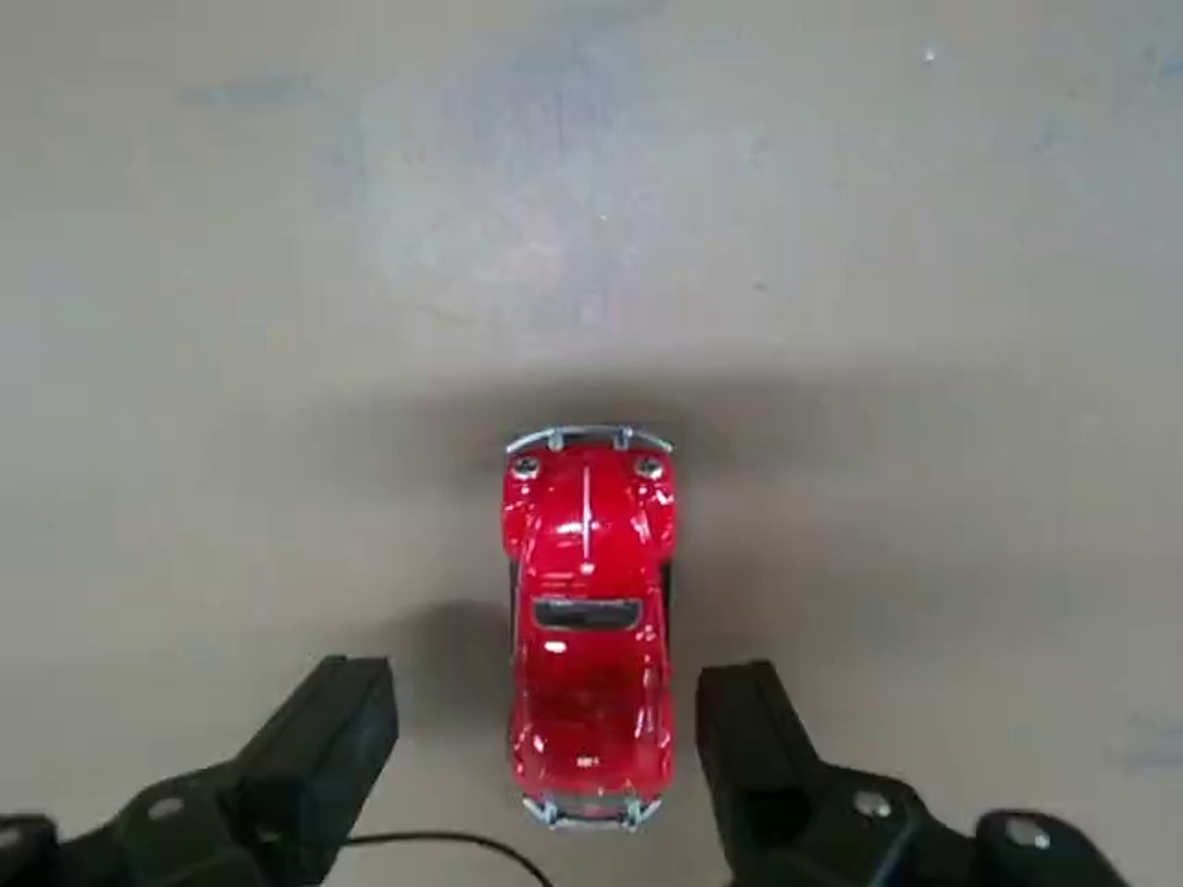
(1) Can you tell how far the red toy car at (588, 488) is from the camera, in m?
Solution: About 0.162 m.
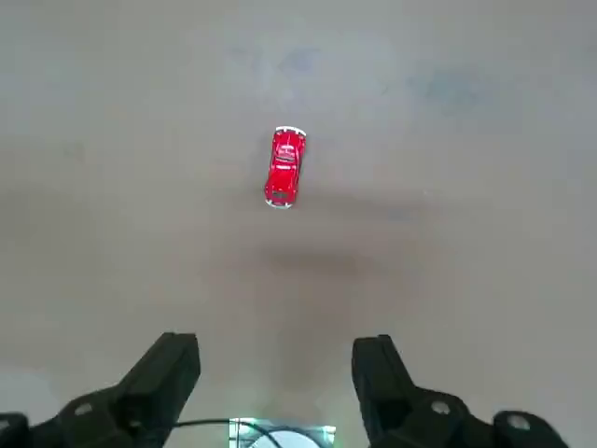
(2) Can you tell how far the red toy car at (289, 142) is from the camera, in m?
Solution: About 0.486 m.
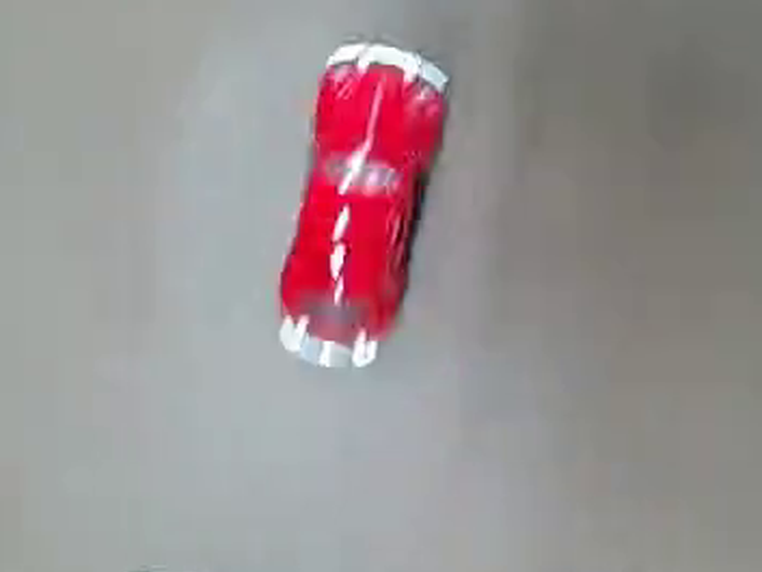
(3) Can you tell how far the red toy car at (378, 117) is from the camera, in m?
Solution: About 0.298 m.
